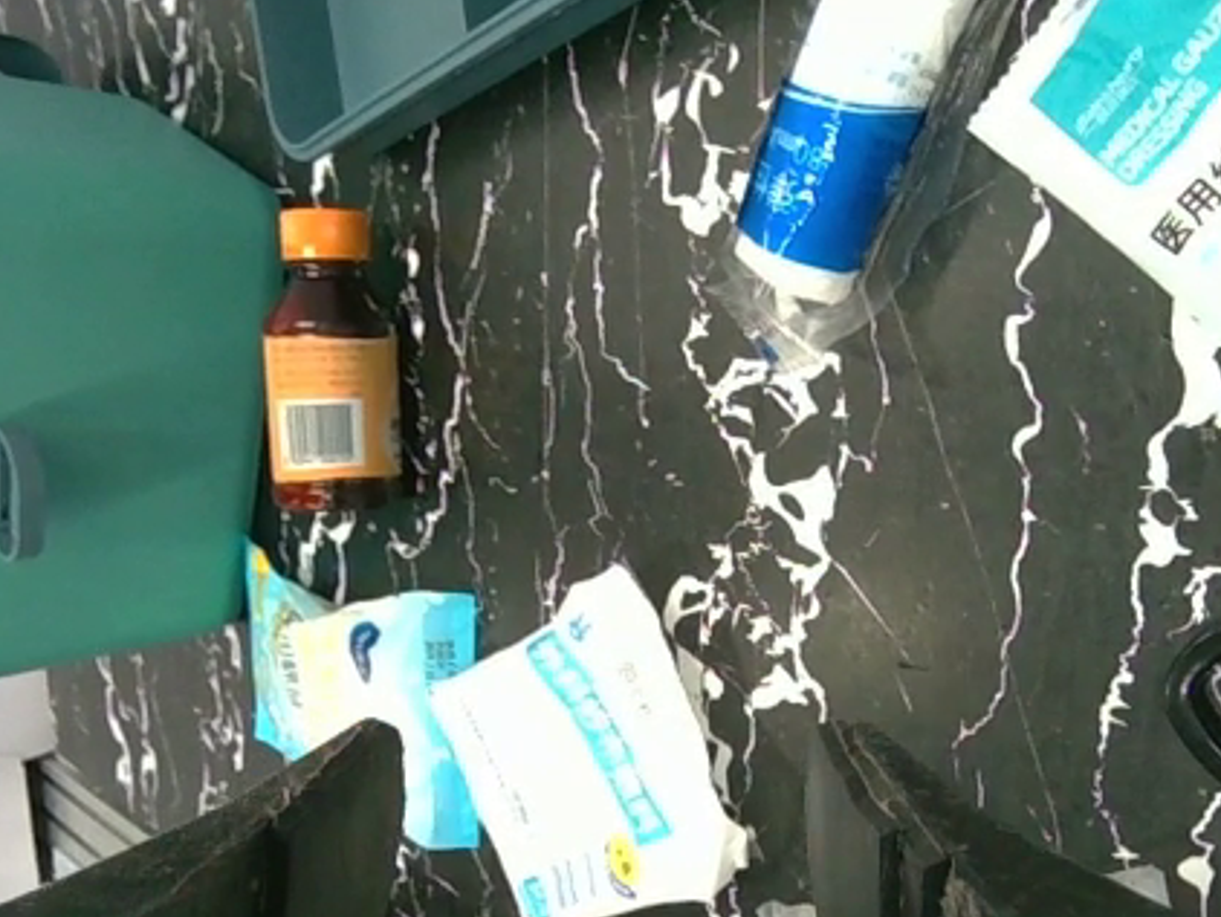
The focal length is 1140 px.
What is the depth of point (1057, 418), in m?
0.240
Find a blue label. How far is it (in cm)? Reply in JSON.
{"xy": [1173, 30], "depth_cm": 20.8}
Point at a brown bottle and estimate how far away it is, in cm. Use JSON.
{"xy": [331, 348], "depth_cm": 37.0}
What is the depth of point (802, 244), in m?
0.243
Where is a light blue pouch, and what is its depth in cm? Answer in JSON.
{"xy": [331, 666], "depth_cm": 42.2}
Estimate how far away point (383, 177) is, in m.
0.392
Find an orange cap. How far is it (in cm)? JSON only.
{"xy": [319, 232], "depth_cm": 36.8}
